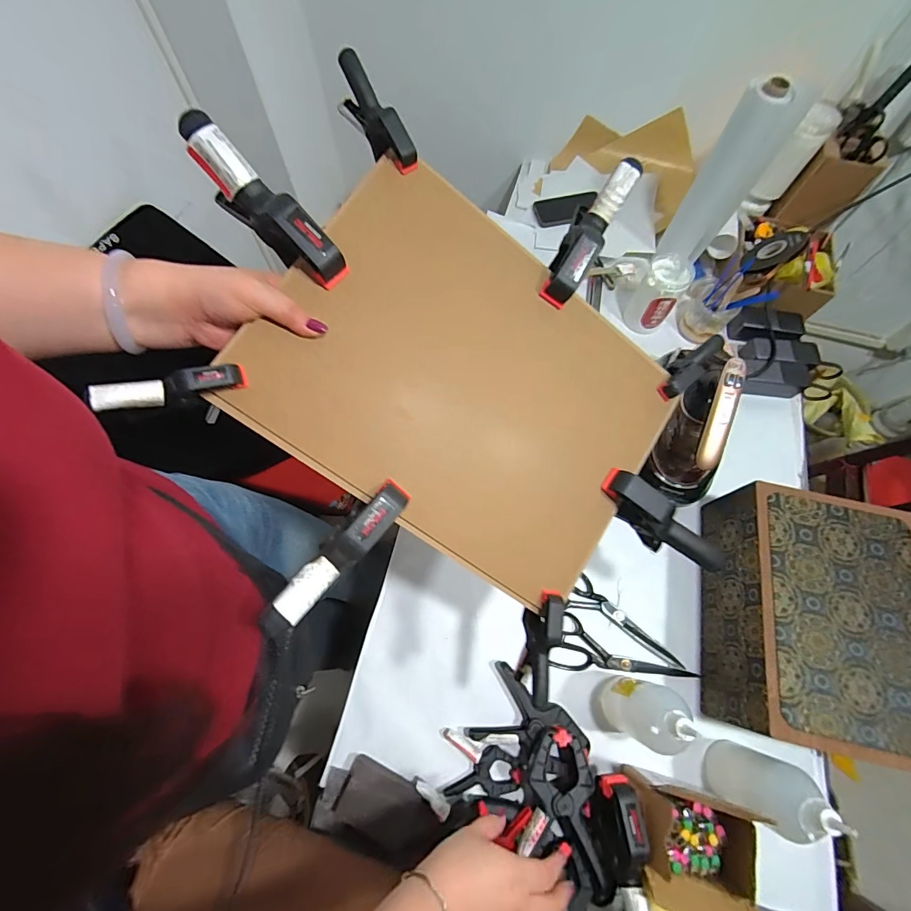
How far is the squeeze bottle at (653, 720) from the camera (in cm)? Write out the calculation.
Edge pixels: (599, 686), (697, 739)
True size ~ 14.7 cm
Size in the image = sqrt((697 - 599)**2 + (739 - 686)**2) = 111 px
Focal length ~ 410 px
Distance = focal length * true size / size in the image = 410 * 14.7 / 111 = 54.3 cm
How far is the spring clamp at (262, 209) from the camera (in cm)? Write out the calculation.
Edge pixels: (177, 121), (340, 280)
True size ~ 21.0 cm
Size in the image = sqrt((340 - 177)**2 + (280 - 121)**2) = 228 px
Distance = focal length * true size / size in the image = 410 * 21.0 / 228 = 37.8 cm
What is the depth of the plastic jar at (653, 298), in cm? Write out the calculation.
Edge pixels: (681, 258), (629, 329)
True size ~ 17.9 cm
Size in the image = sqrt((681 - 629)**2 + (329 - 258)**2) = 88 px
Distance = focal length * true size / size in the image = 410 * 17.9 / 88 = 83.4 cm
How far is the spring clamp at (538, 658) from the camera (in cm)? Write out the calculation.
Edge pixels: (548, 593), (534, 706)
True size ~ 11.9 cm
Size in the image = sqrt((548 - 534)**2 + (706 - 593)**2) = 114 px
Distance = focal length * true size / size in the image = 410 * 11.9 / 114 = 42.8 cm
